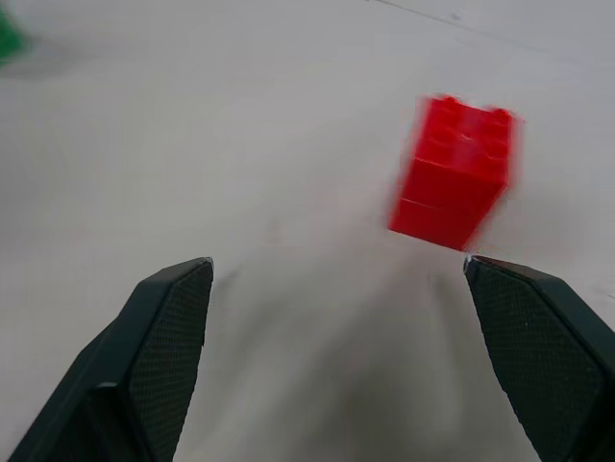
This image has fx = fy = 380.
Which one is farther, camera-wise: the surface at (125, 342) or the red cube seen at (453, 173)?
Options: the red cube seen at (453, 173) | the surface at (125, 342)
the red cube seen at (453, 173)
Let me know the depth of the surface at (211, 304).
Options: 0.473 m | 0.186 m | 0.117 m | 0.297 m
0.117 m
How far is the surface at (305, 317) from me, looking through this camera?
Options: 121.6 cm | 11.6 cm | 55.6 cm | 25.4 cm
11.6 cm
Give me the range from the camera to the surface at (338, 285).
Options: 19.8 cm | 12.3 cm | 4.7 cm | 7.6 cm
12.3 cm
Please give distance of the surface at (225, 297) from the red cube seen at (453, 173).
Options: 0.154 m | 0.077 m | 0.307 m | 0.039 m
0.077 m
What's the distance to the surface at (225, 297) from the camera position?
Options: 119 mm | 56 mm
119 mm
